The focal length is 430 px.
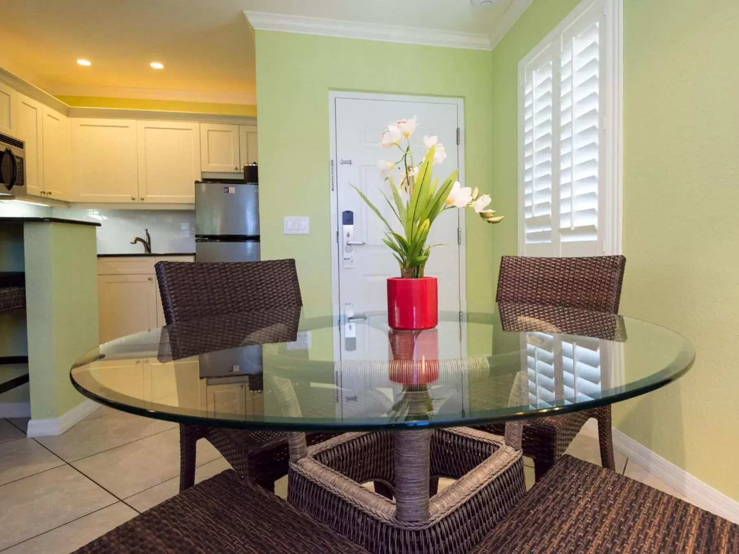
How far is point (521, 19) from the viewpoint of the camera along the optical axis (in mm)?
2634

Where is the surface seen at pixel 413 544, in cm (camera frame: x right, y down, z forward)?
(8, 46, 75)

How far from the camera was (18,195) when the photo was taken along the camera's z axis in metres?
3.40

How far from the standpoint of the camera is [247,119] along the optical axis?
427cm

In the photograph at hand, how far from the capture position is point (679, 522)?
24.9 inches

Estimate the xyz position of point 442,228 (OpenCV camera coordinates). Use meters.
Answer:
(0.51, -0.34, 3.05)

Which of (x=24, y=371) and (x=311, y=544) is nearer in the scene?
(x=311, y=544)

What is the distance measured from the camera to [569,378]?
68cm

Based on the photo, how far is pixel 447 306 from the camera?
1641 millimetres

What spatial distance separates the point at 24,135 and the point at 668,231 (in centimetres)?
451

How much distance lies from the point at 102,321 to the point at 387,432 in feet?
11.7

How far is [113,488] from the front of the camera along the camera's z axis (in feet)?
5.52

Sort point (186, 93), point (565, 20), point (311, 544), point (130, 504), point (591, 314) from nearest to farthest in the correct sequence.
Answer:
1. point (311, 544)
2. point (591, 314)
3. point (130, 504)
4. point (565, 20)
5. point (186, 93)

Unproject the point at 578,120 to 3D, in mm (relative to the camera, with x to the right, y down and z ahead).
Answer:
(1007, -754, 2091)

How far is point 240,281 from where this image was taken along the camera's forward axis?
61.1 inches

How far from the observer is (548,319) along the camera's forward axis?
1.25m

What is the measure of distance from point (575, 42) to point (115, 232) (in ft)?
14.3

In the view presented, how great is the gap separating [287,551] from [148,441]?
73.0 inches

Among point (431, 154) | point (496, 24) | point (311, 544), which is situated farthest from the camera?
point (496, 24)

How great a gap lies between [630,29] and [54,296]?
9.62ft

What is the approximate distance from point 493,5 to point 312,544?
9.71 ft

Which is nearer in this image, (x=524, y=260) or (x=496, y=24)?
(x=524, y=260)

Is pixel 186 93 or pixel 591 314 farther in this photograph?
pixel 186 93
